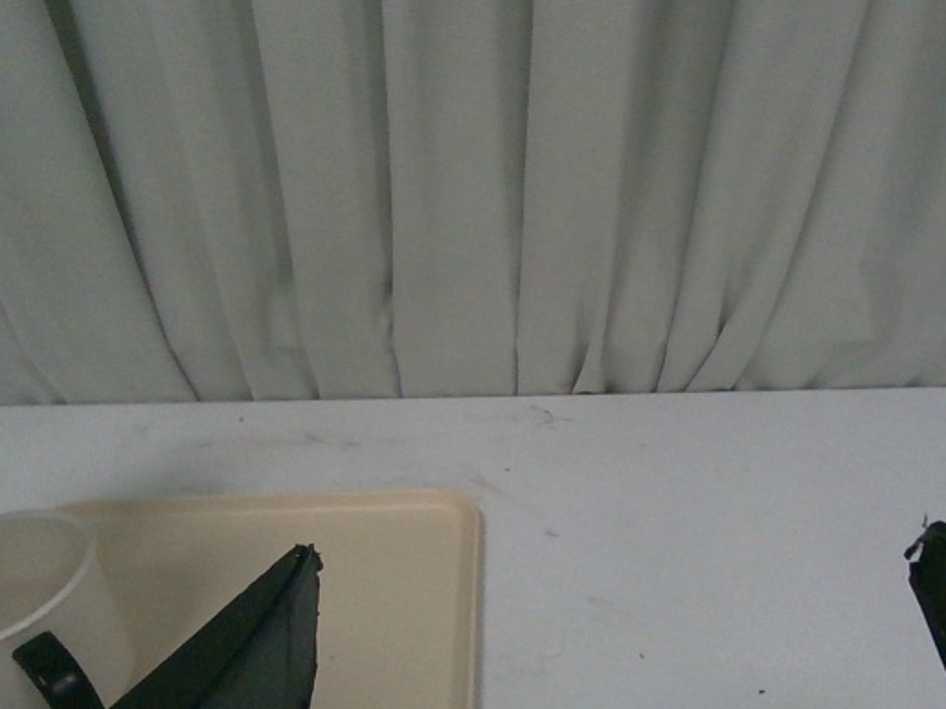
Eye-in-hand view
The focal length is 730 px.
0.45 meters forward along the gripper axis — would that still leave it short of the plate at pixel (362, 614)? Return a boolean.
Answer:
false
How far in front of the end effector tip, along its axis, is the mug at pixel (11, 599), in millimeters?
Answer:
Around 203 millimeters forward.
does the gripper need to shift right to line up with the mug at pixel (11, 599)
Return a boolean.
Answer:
false
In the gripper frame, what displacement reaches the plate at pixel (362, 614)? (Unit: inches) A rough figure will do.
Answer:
It's 4 inches to the left, 10 inches down and 9 inches forward.
